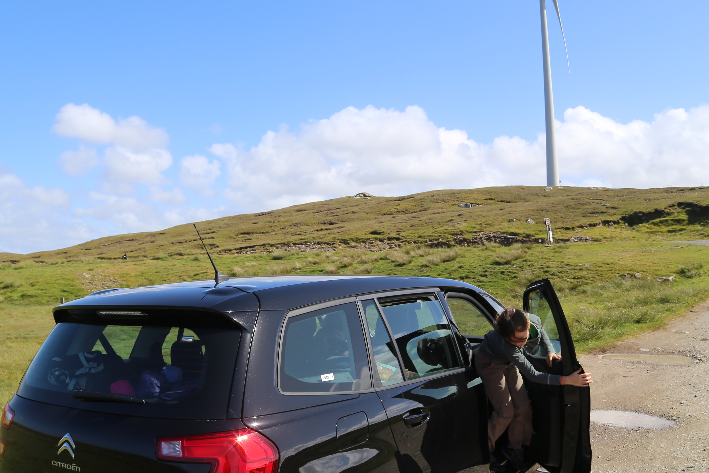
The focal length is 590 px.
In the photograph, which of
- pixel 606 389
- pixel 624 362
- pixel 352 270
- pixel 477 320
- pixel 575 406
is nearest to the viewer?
pixel 575 406

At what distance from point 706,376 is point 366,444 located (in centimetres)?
780

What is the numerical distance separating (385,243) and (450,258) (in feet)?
101

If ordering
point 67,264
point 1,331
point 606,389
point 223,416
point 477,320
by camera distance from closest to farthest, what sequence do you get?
1. point 223,416
2. point 477,320
3. point 606,389
4. point 1,331
5. point 67,264

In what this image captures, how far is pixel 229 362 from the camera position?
2.49 m

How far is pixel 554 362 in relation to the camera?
3978 millimetres

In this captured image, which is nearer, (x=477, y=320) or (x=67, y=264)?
(x=477, y=320)

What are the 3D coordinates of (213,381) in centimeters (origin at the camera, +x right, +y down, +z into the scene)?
(-60, 61, 245)

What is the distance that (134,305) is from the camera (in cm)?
283

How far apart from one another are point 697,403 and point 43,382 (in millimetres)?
7304

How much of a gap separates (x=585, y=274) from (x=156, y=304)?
2537cm

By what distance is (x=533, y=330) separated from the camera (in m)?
4.43

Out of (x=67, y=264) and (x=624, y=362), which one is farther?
(x=67, y=264)

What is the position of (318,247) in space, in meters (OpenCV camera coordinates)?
(-4.12, 1.30, 66.60)

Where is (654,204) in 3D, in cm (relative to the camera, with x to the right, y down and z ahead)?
(3566, -376, 7046)

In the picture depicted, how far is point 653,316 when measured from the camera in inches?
573

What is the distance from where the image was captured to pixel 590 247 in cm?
3591

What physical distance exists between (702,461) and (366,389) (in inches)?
160

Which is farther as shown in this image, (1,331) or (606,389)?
(1,331)

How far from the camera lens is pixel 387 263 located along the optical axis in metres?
35.7

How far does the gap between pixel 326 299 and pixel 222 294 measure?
1.77 feet

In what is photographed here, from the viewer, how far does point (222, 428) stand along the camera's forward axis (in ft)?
7.67

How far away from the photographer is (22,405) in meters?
2.90
